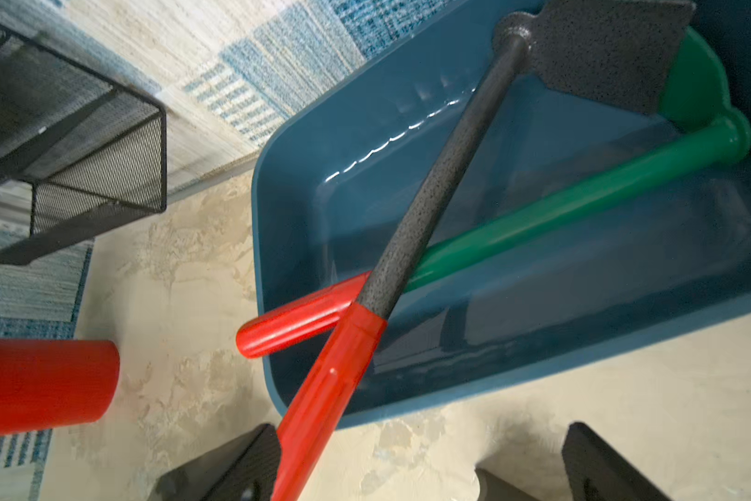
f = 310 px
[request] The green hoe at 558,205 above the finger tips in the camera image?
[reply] Yes.
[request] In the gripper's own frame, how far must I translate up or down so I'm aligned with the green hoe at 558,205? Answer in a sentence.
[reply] Go 0.033 m up.
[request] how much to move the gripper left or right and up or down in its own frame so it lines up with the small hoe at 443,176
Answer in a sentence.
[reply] The gripper should go 0.013 m right and 0.047 m up.
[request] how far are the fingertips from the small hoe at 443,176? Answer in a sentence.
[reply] Distance is 0.151 m.
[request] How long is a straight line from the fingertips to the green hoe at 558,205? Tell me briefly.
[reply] 0.158 m in a straight line.
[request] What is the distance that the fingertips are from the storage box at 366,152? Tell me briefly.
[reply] Approximately 0.280 m.
